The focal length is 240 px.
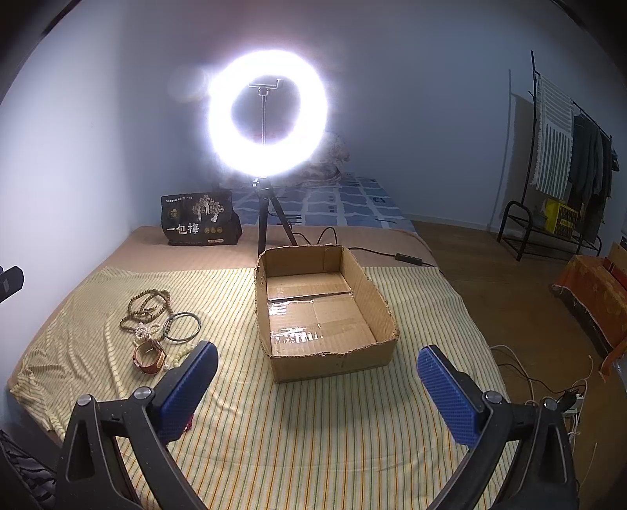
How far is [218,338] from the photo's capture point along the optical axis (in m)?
0.352

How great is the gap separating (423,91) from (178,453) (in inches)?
83.97

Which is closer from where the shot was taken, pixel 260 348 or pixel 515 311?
pixel 260 348

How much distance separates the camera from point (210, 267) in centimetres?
53.7

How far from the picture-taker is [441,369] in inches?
3.21

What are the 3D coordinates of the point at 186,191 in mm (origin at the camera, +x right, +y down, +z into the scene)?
(-641, -406, 1029)

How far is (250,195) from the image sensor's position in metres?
1.118

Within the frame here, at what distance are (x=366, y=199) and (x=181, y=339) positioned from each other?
3.357 ft

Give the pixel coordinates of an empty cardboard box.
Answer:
(325, 310)

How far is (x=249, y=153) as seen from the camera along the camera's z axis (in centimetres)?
46.9

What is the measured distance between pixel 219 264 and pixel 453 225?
195.8 cm

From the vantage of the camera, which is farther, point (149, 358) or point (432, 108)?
point (432, 108)

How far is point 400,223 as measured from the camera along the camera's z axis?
834mm

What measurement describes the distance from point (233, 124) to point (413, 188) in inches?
64.29

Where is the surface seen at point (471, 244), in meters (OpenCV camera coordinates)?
(1.176, -0.216, 1.532)

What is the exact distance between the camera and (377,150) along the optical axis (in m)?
1.583

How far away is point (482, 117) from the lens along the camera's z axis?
1.289 metres

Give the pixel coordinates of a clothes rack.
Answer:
(534, 124)

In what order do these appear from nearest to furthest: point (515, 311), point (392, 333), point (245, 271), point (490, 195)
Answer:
point (392, 333)
point (245, 271)
point (515, 311)
point (490, 195)
